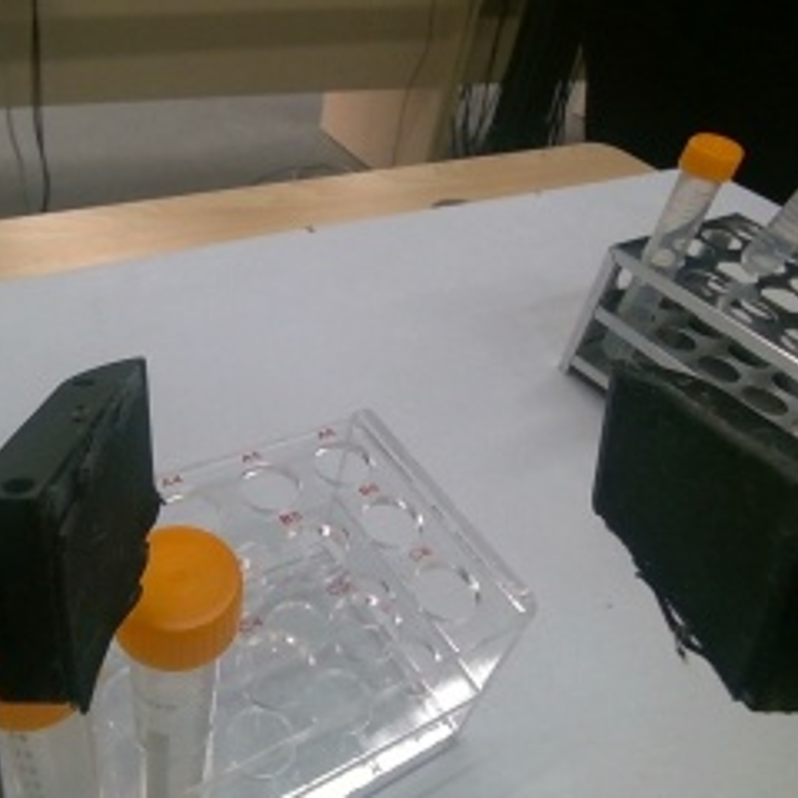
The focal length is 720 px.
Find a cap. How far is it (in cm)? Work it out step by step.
Location: (177, 630)
Edges: (163, 670), (207, 534)
Span in the image = √((207 − 163)² + (670 − 534)²) = 143 px
True span ≈ 2.2 cm
Distance from the camera = focal length × true span ÷ span in the image = 720 × 2.2 ÷ 143 = 11.1 cm
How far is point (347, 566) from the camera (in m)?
0.183
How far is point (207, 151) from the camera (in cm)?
216.3
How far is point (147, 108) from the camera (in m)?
2.364
